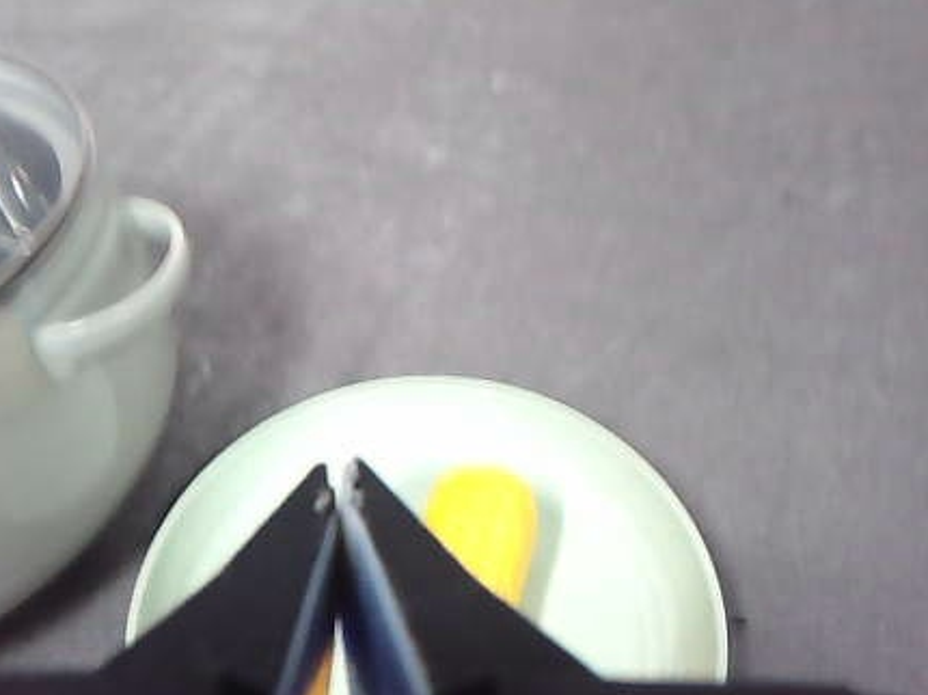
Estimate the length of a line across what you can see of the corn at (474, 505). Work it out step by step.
True span ≈ 4.1 cm
Endpoints: (444, 475), (529, 560)
Span in the image = √((529 - 444)² + (560 - 475)²) = 120 px
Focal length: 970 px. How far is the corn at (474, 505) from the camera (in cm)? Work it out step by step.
Distance from the camera = focal length · true span / span in the image = 970 · 4.1 / 120 = 33.1 cm
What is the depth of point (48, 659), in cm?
36.1
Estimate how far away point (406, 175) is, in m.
0.549
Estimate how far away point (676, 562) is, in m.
0.337
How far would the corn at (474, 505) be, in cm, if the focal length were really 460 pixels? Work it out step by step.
Distance from the camera = focal length · true span / span in the image = 460 · 4.1 / 120 = 15.7 cm
